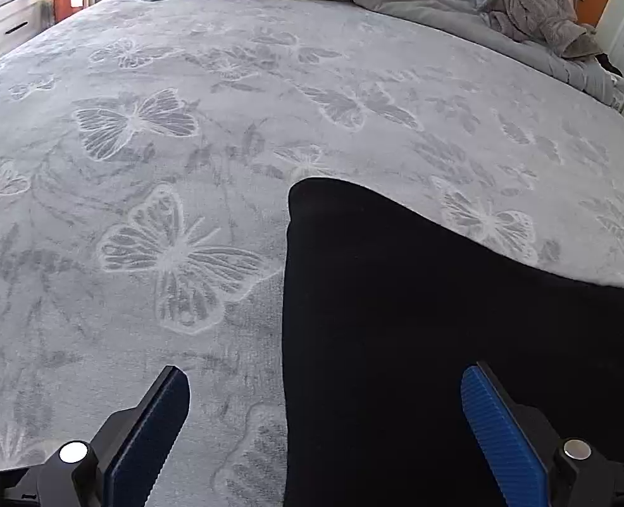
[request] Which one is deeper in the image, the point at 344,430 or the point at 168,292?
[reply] point at 168,292
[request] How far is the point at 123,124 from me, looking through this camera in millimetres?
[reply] 326
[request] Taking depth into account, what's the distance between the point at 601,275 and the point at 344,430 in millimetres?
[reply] 333
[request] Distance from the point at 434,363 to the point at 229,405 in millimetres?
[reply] 102
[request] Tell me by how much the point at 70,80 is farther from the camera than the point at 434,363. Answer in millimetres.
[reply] 200
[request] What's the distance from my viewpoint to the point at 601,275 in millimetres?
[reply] 322
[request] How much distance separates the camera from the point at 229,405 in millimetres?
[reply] 182
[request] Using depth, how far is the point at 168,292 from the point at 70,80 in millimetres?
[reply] 350
